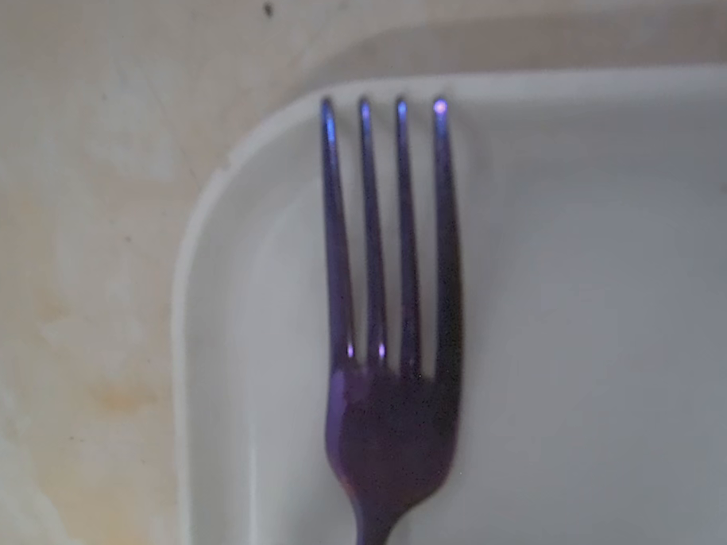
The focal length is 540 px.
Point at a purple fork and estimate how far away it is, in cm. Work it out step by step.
Location: (392, 409)
Edge pixels: (327, 451), (454, 450)
Span in the image = √((454 - 327)² + (451 - 450)²) = 127 px
True span ≈ 2.2 cm
Depth = focal length · true span / span in the image = 540 · 2.2 / 127 = 9.4 cm
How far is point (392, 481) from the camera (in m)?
0.089
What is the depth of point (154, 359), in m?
0.108
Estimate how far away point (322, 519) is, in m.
0.099
